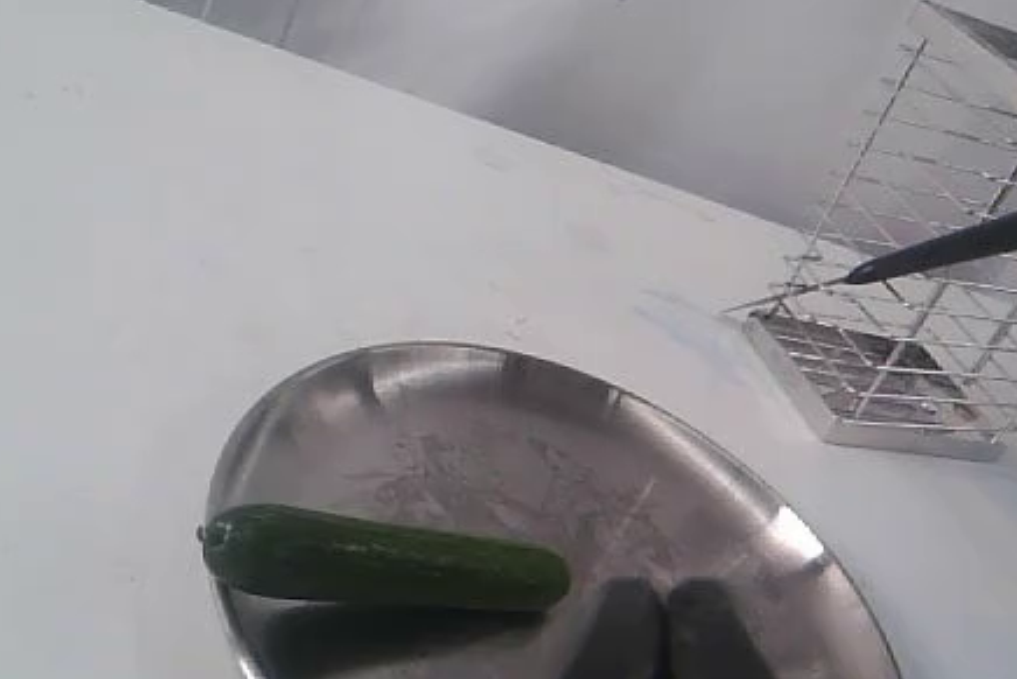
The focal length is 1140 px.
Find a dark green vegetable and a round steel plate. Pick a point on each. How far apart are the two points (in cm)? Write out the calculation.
Dark green vegetable: pixel (386, 561), depth ≈ 34.0 cm
Round steel plate: pixel (829, 621), depth ≈ 44.2 cm
Difference in the image plane ≈ 15.3 cm
Depth difference = 44.2 - 34.0 = 10.2 cm
Straight-line distance = √(difference in the image plane² + depth difference²) = √(15.3² + 10.2²) = 18.4 cm
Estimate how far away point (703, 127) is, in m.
0.830
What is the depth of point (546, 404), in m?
0.472
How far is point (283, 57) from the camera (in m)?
0.689
